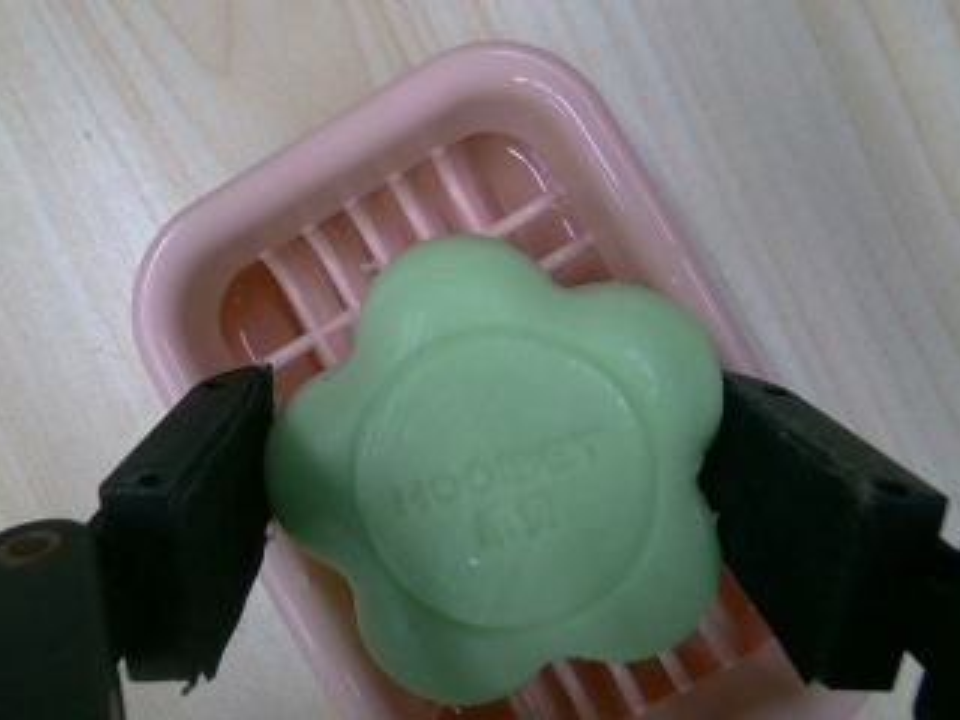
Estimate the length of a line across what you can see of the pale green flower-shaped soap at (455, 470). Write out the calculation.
True size: about 4.8 cm
Edges: (268, 467), (694, 475)
Size in the image = sqrt((694 - 268)^2 + (475 - 467)^2) = 426 px
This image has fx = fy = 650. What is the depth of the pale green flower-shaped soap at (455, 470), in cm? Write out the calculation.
Depth = focal length * true size / size in the image = 650 * 4.8 / 426 = 7.3 cm
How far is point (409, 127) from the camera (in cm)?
10.4
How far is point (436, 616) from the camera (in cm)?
7.0
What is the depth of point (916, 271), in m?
0.128
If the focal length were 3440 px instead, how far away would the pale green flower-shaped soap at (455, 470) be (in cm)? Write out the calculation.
Depth = focal length * true size / size in the image = 3440 * 4.8 / 426 = 38.8 cm
